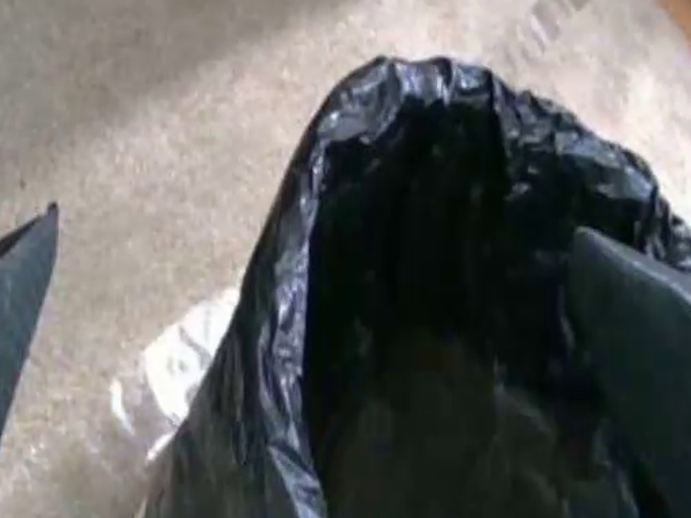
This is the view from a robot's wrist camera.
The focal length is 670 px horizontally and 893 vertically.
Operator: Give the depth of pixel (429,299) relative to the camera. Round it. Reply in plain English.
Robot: Pixel (429,299) appears at a camera distance of 35 cm.
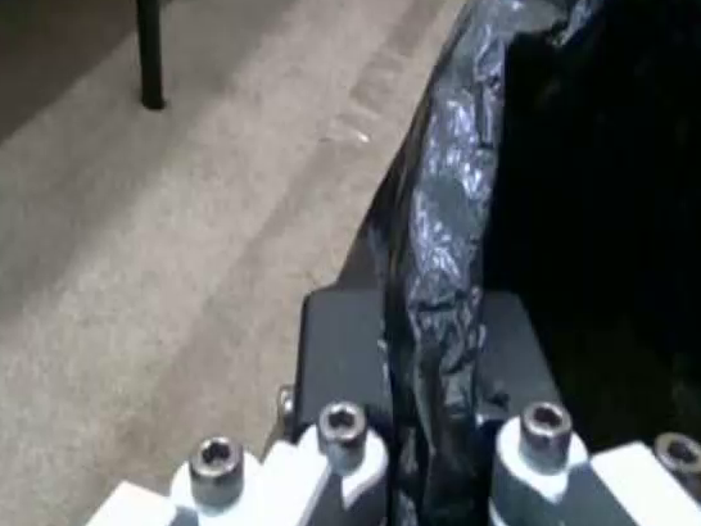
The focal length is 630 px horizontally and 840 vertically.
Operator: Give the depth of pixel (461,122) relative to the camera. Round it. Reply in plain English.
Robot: Pixel (461,122) appears at a camera distance of 12 cm.
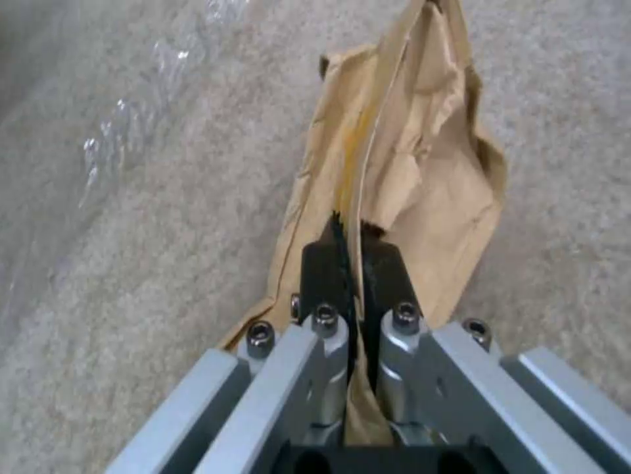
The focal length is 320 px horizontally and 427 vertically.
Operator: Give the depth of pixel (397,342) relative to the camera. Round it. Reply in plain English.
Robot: Pixel (397,342) appears at a camera distance of 9 cm.
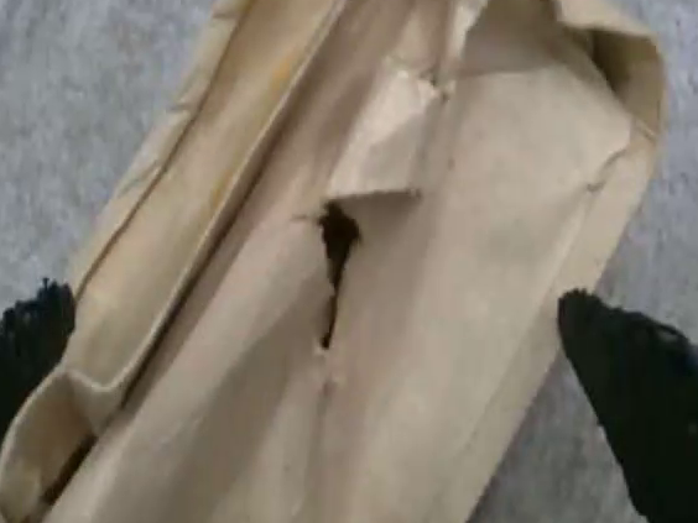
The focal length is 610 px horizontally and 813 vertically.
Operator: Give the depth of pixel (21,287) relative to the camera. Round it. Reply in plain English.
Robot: Pixel (21,287) appears at a camera distance of 17 cm.
